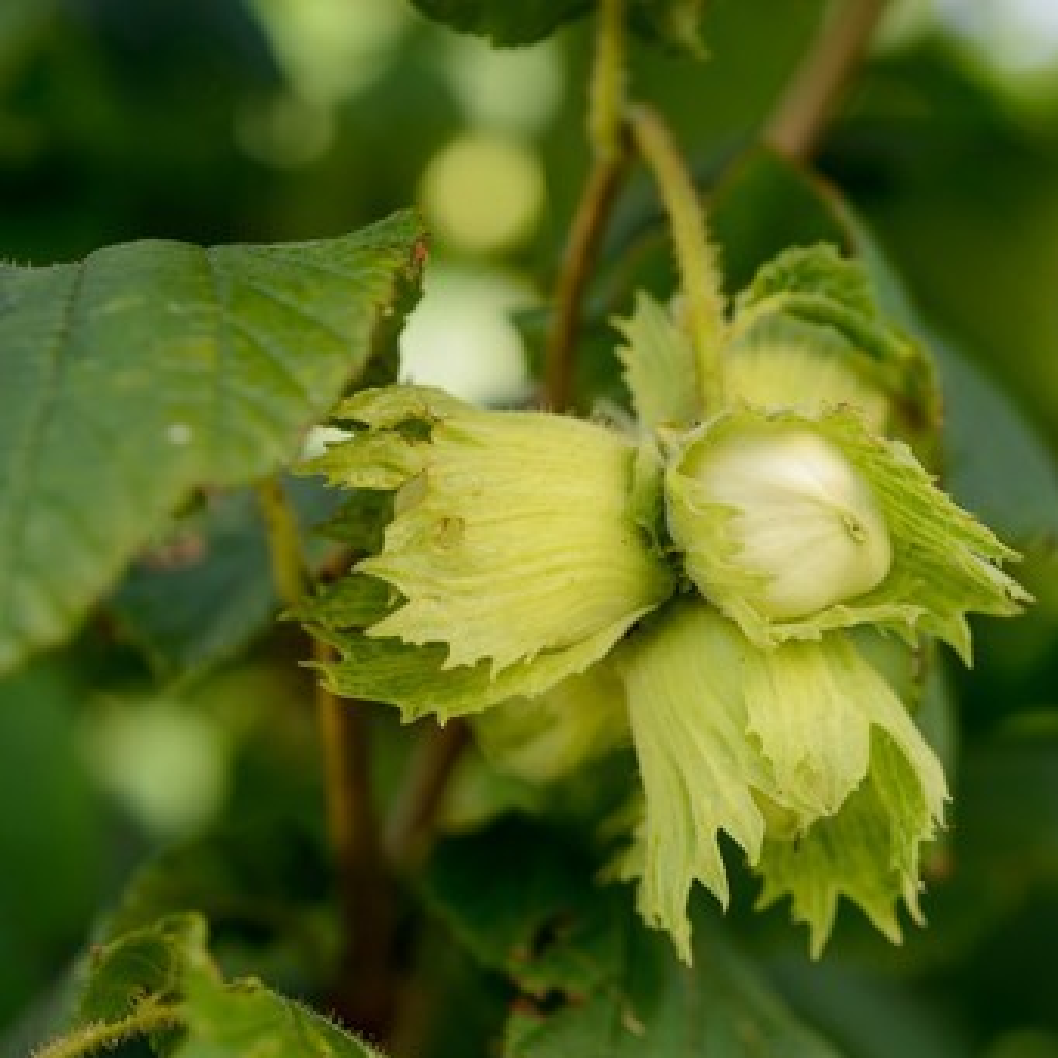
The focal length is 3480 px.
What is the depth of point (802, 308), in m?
0.266
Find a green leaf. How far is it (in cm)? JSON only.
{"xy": [972, 392], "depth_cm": 31.2}
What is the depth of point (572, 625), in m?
0.248
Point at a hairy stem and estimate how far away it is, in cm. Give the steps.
Location: (339, 805)
Edges: (277, 482), (383, 1028)
Apparent span = √((383 − 277)² + (1028 − 482)²) = 556 px
Actual span ≈ 4.7 cm
Distance = focal length × actual span ÷ apparent span = 3480 × 4.7 ÷ 556 = 29.4 cm
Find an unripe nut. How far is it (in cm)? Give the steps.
Location: (792, 519)
Edges: (712, 442), (867, 591)
Apparent span = √((867 − 712)² + (591 − 442)²) = 215 px
Actual span ≈ 1.5 cm
Distance = focal length × actual span ÷ apparent span = 3480 × 1.5 ÷ 215 = 24.3 cm
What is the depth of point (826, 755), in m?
0.245
